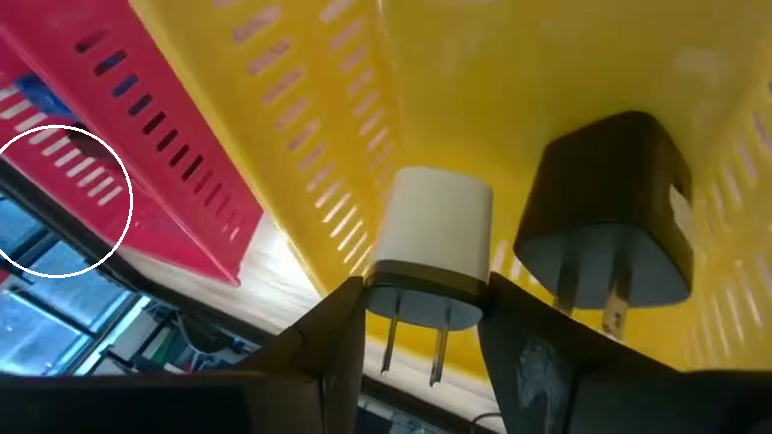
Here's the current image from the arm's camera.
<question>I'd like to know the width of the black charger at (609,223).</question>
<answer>about 4.8cm</answer>
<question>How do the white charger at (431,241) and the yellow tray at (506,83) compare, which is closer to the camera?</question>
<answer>the white charger</answer>
